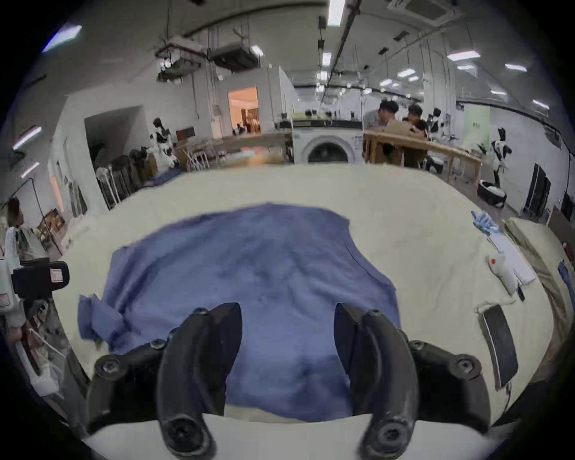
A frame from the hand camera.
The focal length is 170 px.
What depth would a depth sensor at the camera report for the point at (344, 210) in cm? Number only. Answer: 44
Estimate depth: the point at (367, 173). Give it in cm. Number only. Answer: 73
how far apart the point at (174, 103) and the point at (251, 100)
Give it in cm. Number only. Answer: 272
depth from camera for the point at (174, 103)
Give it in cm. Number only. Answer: 360
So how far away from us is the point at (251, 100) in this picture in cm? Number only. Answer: 492
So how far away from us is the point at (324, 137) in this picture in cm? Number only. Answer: 122
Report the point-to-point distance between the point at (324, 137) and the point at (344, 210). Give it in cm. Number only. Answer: 105
